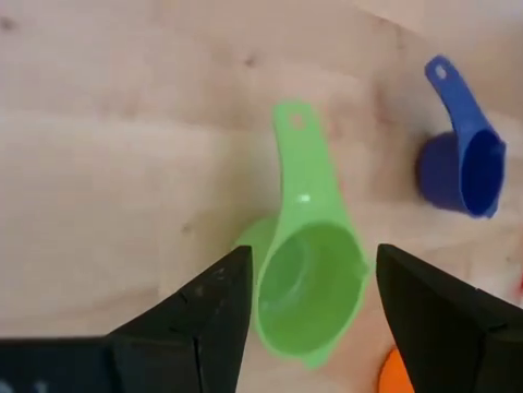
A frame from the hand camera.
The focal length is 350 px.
How far ahead of the fingertips, in the direction they point, is the blue cup near (462, 154)? No need to be exact. Tell me briefly. Answer: 0.17 m ahead.
lateral delta fingertips to the blue cup near (462, 154)
No need to be exact. Tell me briefly. Answer: About 0.12 m right.
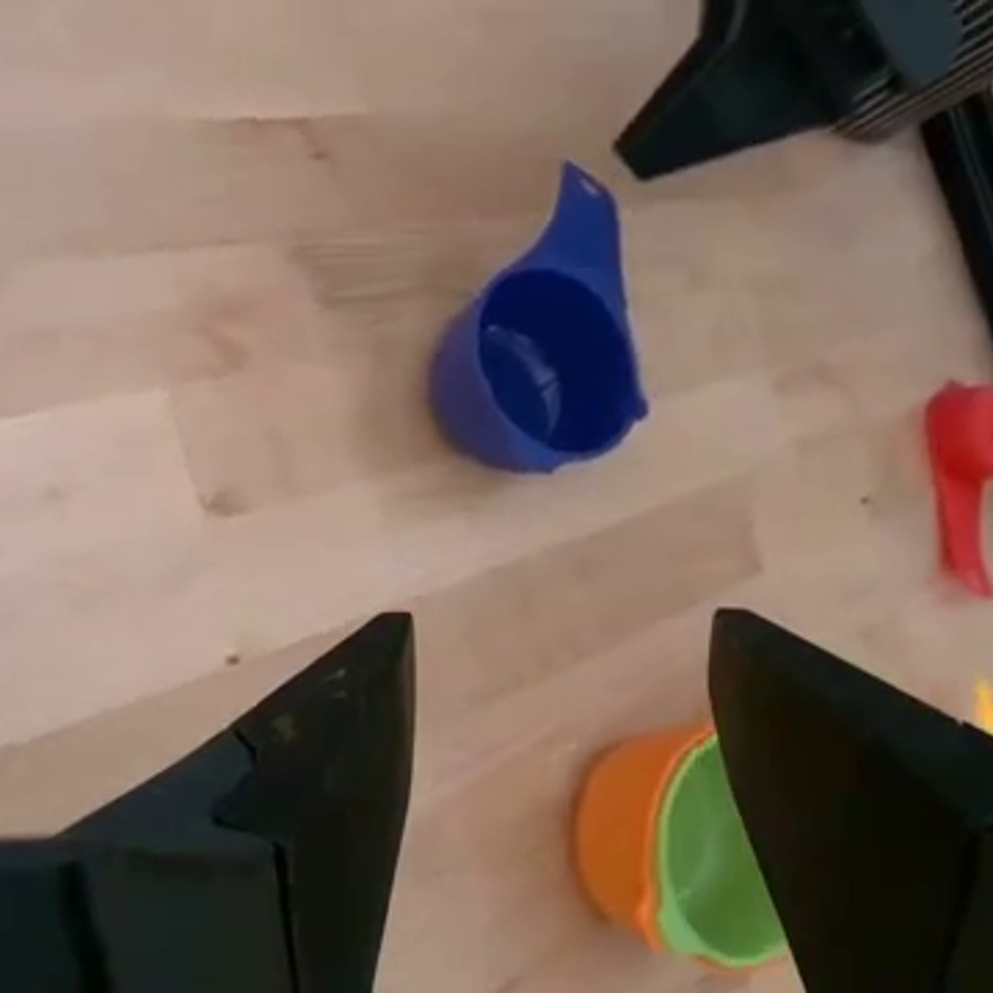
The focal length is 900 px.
How far ahead of the fingertips, in the direction they point, is the orange cup near (633, 770)? No need to be exact. Tell me briefly. Answer: 0.18 m ahead.
lateral delta fingertips to the orange cup near (633, 770)
No need to be exact. Tell me briefly. Answer: About 0.04 m right.
